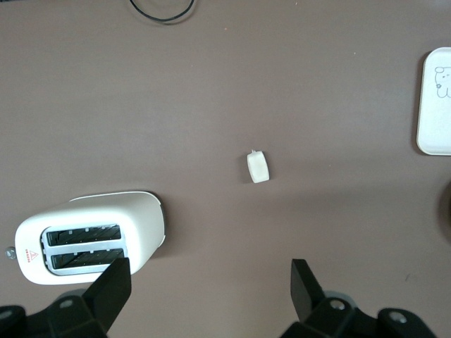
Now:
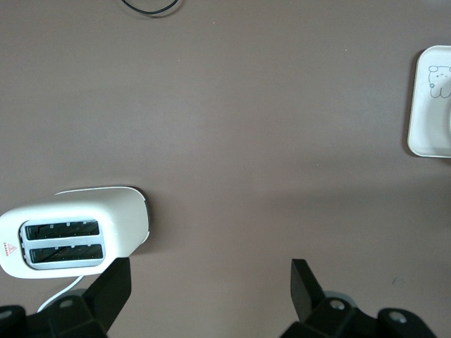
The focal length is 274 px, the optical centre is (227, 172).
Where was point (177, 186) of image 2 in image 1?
[191, 190]
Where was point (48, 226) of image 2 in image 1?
[67, 232]
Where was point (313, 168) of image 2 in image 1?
[325, 169]
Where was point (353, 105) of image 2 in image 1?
[363, 107]
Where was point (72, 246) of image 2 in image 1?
[91, 252]
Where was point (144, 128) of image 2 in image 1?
[158, 133]
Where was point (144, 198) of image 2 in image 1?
[160, 202]
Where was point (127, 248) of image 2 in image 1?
[146, 252]
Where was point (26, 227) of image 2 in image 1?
[47, 233]
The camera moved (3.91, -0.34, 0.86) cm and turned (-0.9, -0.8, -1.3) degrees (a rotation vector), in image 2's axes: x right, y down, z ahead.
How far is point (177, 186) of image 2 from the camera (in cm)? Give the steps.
Same point in image 1: (191, 190)
Lens distortion: small
Without the rotation = (191, 190) rotated by (0.9, 0.8, 1.3) degrees = (195, 185)
Shift in x = 195 - 177 = 18 px
Pixels from centre = 195 - 227 = -32 px
Depth = (focal length · move right - pixels from centre · move ahead) / shift = (274 · 3.91 - (-32) · 0.86) / 18 = (1071.34 - (-27.52)) / 18 = 1098.86 / 18 = 61.0 cm
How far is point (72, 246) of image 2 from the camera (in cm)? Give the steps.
Same point in image 1: (91, 252)
Lens distortion: small
Without the rotation = (91, 252) rotated by (0.9, 0.8, 1.3) degrees = (95, 244)
Shift in x = 95 - 72 = 23 px
Pixels from centre = 95 - 227 = -132 px
Depth = (focal length · move right - pixels from centre · move ahead) / shift = (274 · 3.91 - (-132) · 0.86) / 23 = (1071.34 - (-113.52)) / 23 = 1184.86 / 23 = 51.5 cm
